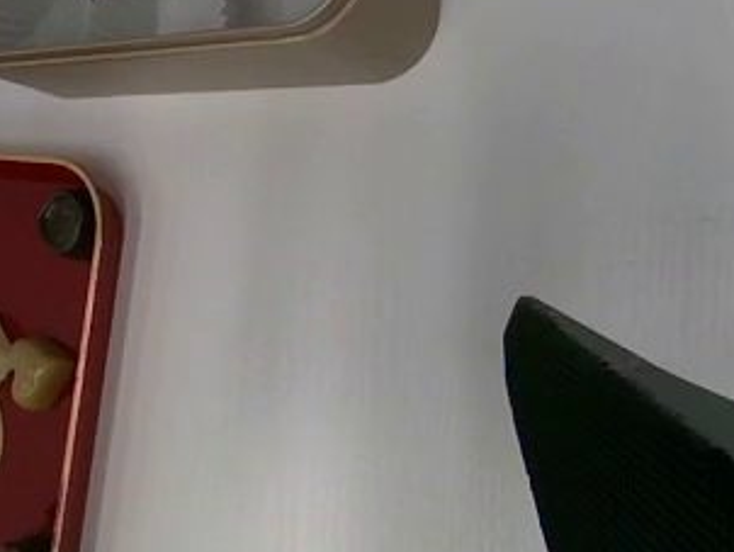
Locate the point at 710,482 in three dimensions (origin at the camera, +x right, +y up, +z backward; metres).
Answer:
(0.031, -0.019, -0.093)

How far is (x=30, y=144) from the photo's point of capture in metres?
0.390

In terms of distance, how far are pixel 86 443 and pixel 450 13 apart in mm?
206

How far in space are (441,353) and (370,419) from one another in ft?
0.106

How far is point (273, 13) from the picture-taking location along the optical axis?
0.324m

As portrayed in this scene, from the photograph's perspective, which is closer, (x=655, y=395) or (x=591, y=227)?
(x=655, y=395)

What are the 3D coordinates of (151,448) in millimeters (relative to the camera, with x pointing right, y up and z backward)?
(-80, -64, -351)

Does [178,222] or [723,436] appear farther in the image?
[178,222]

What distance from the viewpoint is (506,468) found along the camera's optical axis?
29.5cm

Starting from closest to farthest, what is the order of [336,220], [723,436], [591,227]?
1. [723,436]
2. [591,227]
3. [336,220]

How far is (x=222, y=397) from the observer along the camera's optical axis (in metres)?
0.339

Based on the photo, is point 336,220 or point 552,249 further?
point 336,220

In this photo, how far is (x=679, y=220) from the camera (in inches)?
10.95

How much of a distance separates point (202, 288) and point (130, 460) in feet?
0.236

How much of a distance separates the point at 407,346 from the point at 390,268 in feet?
0.084

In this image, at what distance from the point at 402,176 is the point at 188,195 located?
0.283ft

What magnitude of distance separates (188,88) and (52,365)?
0.120 m

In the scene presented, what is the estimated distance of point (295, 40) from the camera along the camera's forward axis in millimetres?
275

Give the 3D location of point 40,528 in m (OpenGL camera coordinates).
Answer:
(-0.129, -0.100, -0.369)

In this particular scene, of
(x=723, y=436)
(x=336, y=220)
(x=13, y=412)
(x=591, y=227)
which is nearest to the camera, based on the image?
(x=723, y=436)

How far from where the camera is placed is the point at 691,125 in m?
0.278

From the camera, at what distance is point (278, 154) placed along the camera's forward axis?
33.5 cm

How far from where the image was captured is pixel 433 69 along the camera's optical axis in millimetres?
312
